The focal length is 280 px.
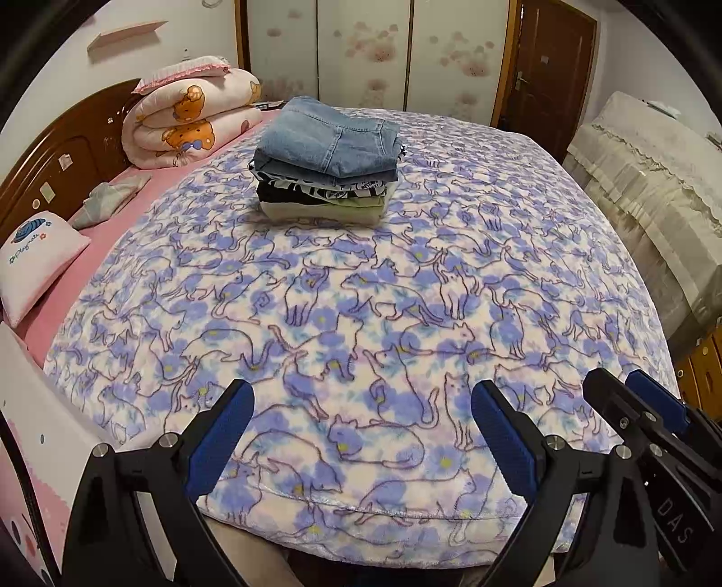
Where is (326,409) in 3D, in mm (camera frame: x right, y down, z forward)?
(-41, 124, 320)

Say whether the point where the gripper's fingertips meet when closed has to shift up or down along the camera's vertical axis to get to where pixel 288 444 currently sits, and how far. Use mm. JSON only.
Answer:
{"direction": "down", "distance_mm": 125}

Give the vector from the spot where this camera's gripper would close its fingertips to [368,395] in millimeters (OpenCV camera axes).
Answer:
(11, 75, 203)

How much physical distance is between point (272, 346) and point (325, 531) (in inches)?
9.94

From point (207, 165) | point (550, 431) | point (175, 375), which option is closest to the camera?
point (550, 431)

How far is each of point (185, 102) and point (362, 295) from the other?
1028 mm

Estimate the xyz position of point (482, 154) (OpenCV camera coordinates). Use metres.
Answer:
(0.468, -0.582, 0.877)

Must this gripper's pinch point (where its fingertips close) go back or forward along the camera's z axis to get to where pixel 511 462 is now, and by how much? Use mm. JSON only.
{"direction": "back", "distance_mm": 58}

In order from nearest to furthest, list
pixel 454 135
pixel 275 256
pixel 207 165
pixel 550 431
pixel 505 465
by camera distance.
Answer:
pixel 505 465
pixel 550 431
pixel 275 256
pixel 207 165
pixel 454 135

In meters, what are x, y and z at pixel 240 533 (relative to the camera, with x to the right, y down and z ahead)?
(-0.142, 0.269, 0.226)

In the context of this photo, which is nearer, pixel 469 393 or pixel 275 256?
pixel 469 393

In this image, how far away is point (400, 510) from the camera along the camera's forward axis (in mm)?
243

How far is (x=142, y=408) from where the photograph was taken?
0.289 metres

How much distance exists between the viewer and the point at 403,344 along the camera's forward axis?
38.1cm

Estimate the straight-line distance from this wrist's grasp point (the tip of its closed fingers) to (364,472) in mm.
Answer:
204

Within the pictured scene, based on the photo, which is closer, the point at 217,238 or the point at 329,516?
the point at 329,516

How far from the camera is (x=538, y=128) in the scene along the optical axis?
1.927 metres

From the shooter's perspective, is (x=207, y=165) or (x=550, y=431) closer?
(x=550, y=431)

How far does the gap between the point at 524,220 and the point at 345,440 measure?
0.630 metres

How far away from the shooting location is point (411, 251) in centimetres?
49.6

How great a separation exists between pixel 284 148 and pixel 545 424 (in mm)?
600

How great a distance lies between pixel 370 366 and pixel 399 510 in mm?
187

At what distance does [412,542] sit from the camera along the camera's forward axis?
0.748 ft

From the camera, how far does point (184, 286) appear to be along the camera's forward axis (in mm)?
433

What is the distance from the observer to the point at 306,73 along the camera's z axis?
1.603 m

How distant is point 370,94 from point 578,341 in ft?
7.120

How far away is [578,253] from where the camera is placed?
20.03 inches
